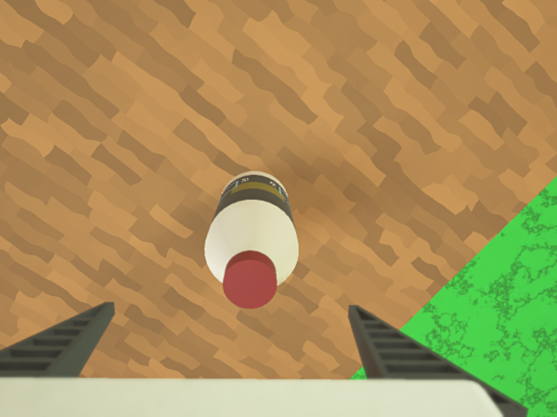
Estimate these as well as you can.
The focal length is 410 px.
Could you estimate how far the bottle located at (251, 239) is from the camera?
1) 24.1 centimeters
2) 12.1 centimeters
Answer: 1
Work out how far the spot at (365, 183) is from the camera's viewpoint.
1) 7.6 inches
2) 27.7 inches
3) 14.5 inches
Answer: 3
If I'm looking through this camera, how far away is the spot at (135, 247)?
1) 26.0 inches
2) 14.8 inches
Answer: 2
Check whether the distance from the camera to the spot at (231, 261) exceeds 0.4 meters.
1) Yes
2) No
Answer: 2
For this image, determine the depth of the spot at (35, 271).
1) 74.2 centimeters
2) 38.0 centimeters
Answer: 2
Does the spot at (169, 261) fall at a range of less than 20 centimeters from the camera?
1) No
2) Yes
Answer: 1
